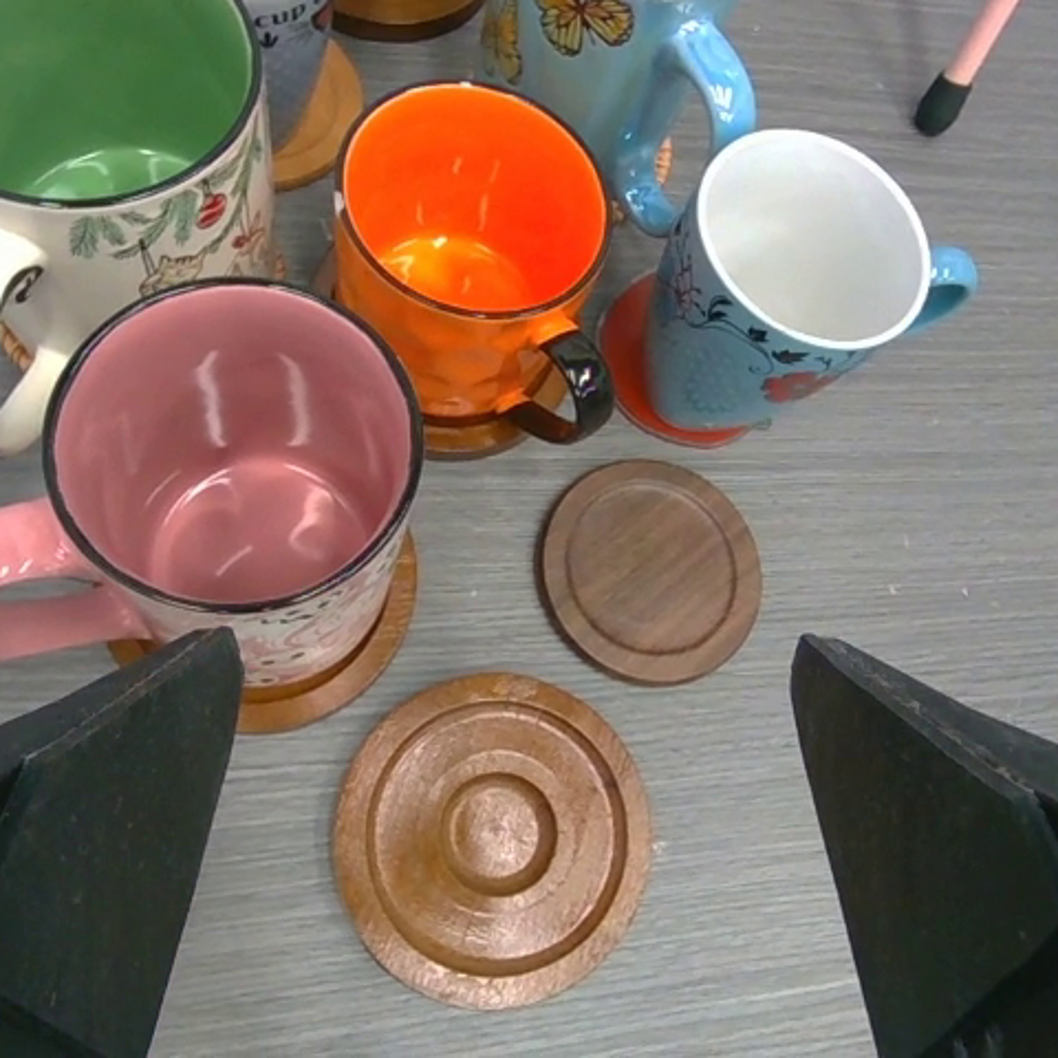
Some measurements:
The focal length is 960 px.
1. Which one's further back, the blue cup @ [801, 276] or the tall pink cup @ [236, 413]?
blue cup
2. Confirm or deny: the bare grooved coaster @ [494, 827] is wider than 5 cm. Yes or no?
Yes
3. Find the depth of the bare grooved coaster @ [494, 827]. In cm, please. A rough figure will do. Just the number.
33
